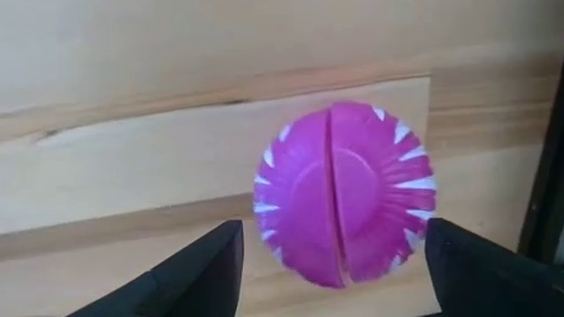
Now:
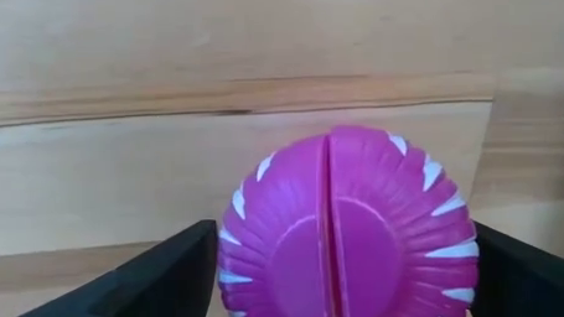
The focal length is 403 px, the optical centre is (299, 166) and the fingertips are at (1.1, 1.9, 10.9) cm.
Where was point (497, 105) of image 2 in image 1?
[435, 78]
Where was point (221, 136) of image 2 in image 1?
[230, 120]
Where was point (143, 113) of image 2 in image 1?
[171, 108]
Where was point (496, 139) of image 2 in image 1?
[439, 104]
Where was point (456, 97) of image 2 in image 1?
[401, 75]
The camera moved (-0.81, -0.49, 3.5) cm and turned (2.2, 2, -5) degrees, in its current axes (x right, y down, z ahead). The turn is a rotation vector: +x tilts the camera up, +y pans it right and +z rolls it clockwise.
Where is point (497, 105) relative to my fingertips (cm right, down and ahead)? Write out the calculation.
In image 1: (435, 78)
Lens distortion: small
Corrected for the turn = (435, 78) rotated by (-2.2, -2, 5) degrees = (425, 106)
Shift in x = 425 - 497 = -72 px
Pixels from centre = 425 - 299 = 126 px
Depth = (focal length · move right - pixels from centre · move ahead) / shift = (403 · (-0.81) - 126 · 3.5) / (-72) = (-326.43 - 441) / (-72) = -767.43 / (-72) = 10.7 cm
Right of the camera = (x - centre x) · depth / focal length = (497 - 299) · 10.7 / 403 = 5.3 cm
Down from the camera = (y - centre y) · depth / focal length = (105 - 166) · 10.7 / 403 = -1.6 cm
Offset = (right, down, depth) - fingertips = (5.3, -1.6, 10.7) - (1.1, 1.9, 10.9) = (4.2, -3.5, -0.2) cm
Is that point where the fingertips would close? no
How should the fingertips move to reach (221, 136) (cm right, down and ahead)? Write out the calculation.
In image 1: (230, 120)
Lens distortion: small
Corrected for the turn = (230, 120) rotated by (-2.2, -2, 5) degrees = (219, 129)
Shift in y = 129 - 136 = -7 px, too small to triangulate
Depth by eye ≈ 9.9 cm
Right of the camera = (x - centre x) · depth / focal length = (221 - 299) · 9.9 / 403 = -1.9 cm
Down from the camera = (y - centre y) · depth / focal length = (136 - 166) · 9.9 / 403 = -0.7 cm
Offset = (right, down, depth) - fingertips = (-1.9, -0.7, 9.9) - (1.1, 1.9, 10.9) = (-3.0, -2.6, -1.0) cm
Is that point where the fingertips would close? no
